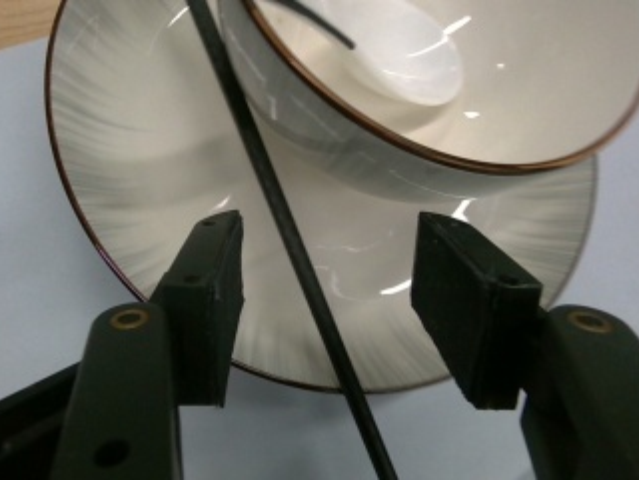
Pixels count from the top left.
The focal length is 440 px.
Distance from the white plate seen at column 122, row 159 to the white bowl seen at column 502, row 91? Answer in mm. Number only. 126
Tell me how far into the scene the white bowl seen at column 502, row 91 sits, measured from the camera. Answer in mm. Number only. 149
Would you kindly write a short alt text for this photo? A robot gripper is held over pale, brown-rimmed tableware and a long dark stick.
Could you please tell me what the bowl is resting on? On the plate
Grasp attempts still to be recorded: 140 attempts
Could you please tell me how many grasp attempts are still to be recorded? There are 140 attempts still to be recorded.
Which has more distance from the camera: pixel column 584, row 273 or pixel column 12, row 253? pixel column 584, row 273
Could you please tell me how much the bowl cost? Sorry, the photo can't tell me that.
